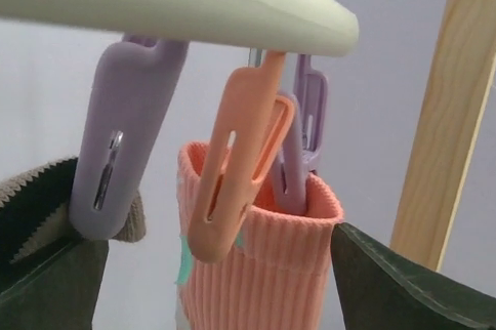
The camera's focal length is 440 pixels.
Question: how much do we shift the wrist sideways to center the fingers on the orange clip at (241, 170)
Answer in centimetres.
Answer: 0.7 cm right

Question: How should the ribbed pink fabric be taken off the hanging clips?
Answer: Hold the fabric gently and open the clips gripping its top edge before pulling it away, so the knit doesn't stretch.

Question: Along the viewing direction, how far away is the orange clip at (241, 170) (centimetres)?
Answer: 13.6 cm

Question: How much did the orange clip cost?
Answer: The photo can't tell me that.

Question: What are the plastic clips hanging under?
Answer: A pale, rounded bar.

